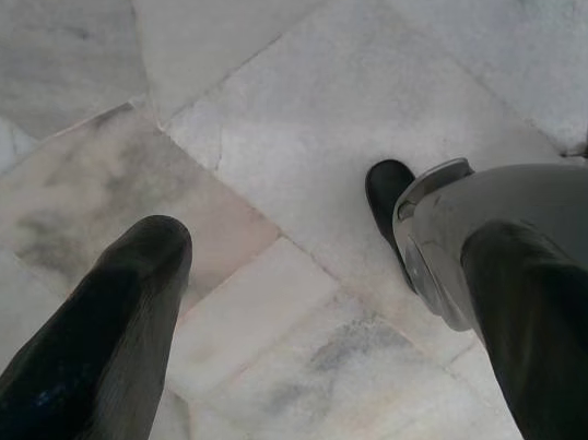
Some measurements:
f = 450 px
the marble floor at column 304, row 93 z distance from camera: 58.0 centimetres
the spot at pixel column 352, row 251 z distance from camera: 60.0 centimetres
the spot at pixel column 560, row 83 z distance from camera: 55.0 centimetres
the spot at pixel column 144, row 178 z distance from camera: 61.2 centimetres
the spot at pixel column 184, row 424 z distance from camera: 65.2 centimetres
